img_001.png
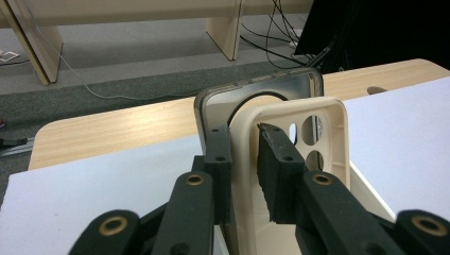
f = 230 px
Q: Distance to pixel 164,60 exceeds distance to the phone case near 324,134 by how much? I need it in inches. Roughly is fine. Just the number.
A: 61
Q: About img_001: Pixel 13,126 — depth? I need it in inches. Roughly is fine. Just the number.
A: 46
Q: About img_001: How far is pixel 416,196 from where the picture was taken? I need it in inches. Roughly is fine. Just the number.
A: 10
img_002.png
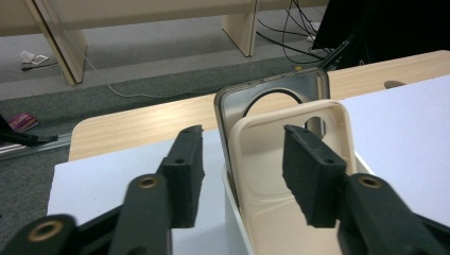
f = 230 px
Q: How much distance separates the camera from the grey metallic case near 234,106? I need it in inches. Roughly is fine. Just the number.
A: 5
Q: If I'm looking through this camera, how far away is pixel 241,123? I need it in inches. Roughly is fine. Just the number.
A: 5
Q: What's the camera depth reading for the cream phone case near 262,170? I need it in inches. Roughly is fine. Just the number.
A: 6
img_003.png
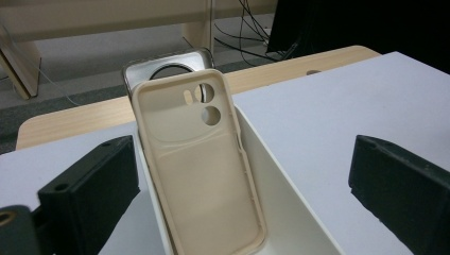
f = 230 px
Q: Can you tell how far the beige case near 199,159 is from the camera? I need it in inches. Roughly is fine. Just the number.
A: 8
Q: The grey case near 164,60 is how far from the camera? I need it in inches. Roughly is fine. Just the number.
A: 8
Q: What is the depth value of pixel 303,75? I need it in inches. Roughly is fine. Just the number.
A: 20
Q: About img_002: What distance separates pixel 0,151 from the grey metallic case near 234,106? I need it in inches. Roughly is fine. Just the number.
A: 57
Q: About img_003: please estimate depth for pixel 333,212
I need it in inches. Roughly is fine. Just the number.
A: 10
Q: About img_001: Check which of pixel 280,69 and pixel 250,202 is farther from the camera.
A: pixel 280,69
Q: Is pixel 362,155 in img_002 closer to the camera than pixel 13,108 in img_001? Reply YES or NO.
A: YES.
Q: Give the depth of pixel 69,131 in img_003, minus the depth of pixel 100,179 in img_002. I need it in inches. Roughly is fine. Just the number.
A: 4
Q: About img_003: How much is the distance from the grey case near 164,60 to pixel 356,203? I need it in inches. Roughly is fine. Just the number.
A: 10
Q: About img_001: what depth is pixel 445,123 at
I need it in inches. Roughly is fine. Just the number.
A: 14
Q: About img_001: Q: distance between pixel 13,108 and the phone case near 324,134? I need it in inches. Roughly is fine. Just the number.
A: 64
